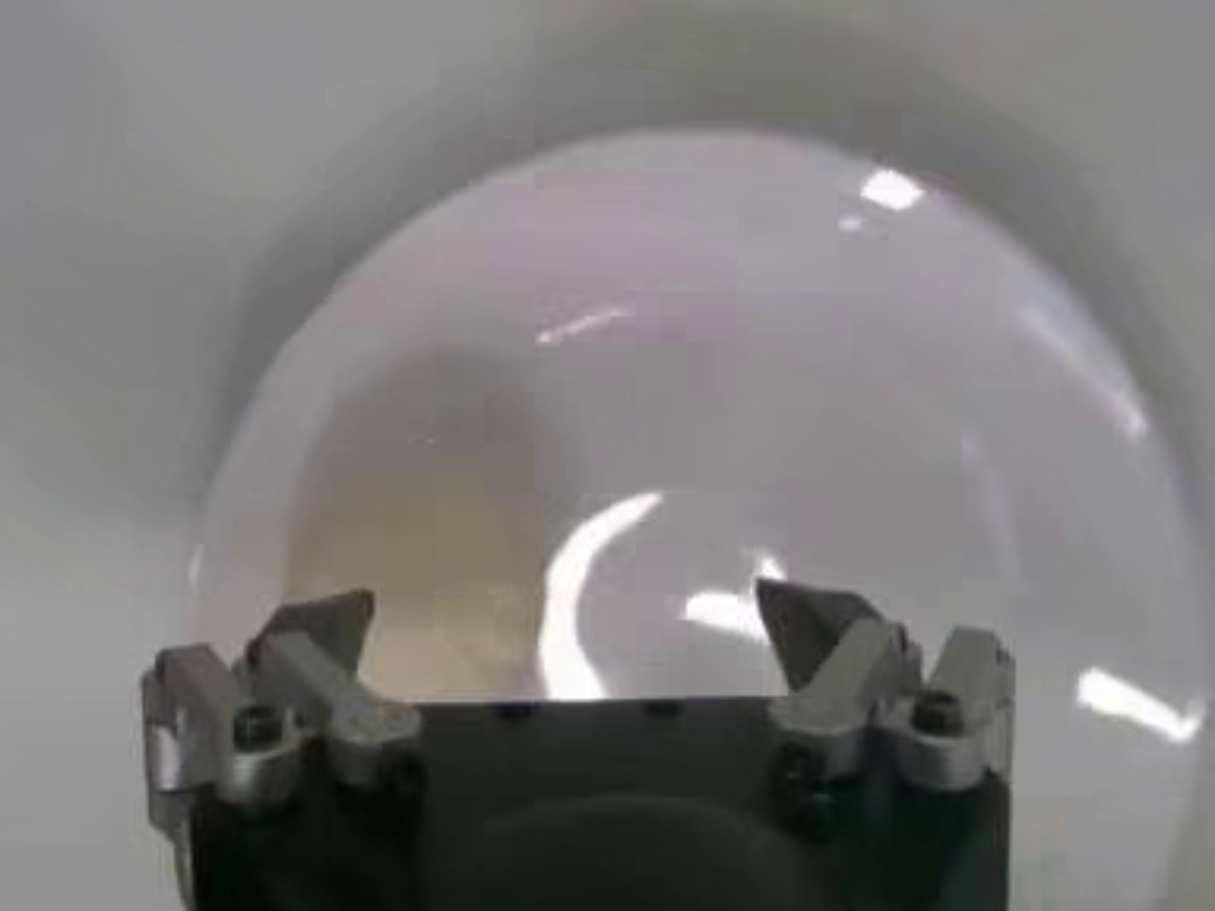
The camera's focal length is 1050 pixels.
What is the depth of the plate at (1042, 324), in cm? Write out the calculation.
True size ≈ 29.7 cm
Edge pixels: (315, 316), (1196, 644)
Size in the image = √((1196 − 315)² + (644 − 316)²) = 940 px
Depth = focal length × true size / size in the image = 1050 × 29.7 / 940 = 33.2 cm
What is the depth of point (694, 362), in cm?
33.5
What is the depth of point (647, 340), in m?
0.333
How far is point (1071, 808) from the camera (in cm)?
33.4
